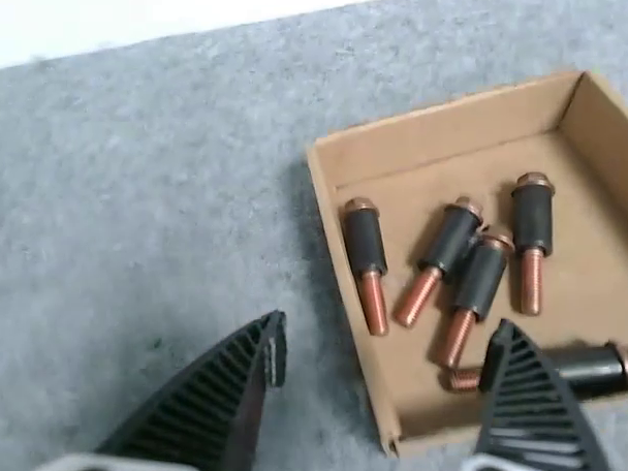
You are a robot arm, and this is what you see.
Compute the depth of the point at x=272, y=61 in camera coordinates. I need it in inches. Answer: Approximately 14 inches.
Range to the point at x=521, y=374, in inches? Answer: I'd estimate 4 inches.
which is nearer, the point at x=625, y=51 or the cardboard box near x=435, y=117 Answer: The cardboard box near x=435, y=117, it seems.
Estimate the camera's range to the point at x=545, y=429. I need it in inches. Answer: Depth: 3 inches.
Camera distance of the point at x=557, y=217, in inches? Answer: Maybe 9 inches.
From the camera, how far is the point at x=84, y=331, in inches? Answer: 10 inches, roughly.
Checking: how far is the cardboard box near x=435, y=117 from the point at x=563, y=402, in inches? Answer: Straight line: 7 inches.
